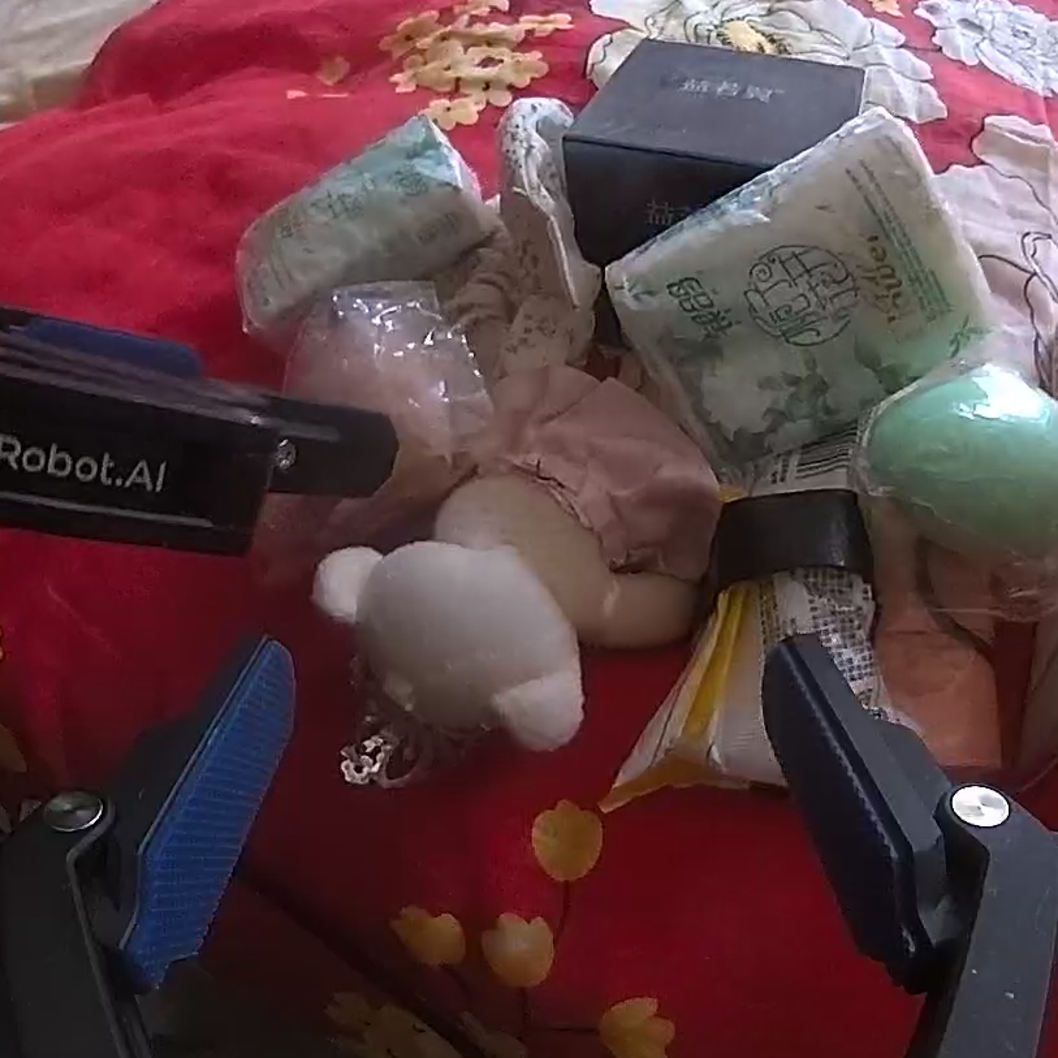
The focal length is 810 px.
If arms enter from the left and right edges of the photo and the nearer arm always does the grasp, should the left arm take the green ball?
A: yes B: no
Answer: B
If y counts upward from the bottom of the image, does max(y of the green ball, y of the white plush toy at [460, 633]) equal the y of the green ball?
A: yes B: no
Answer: A
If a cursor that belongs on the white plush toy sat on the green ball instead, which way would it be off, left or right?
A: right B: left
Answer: A
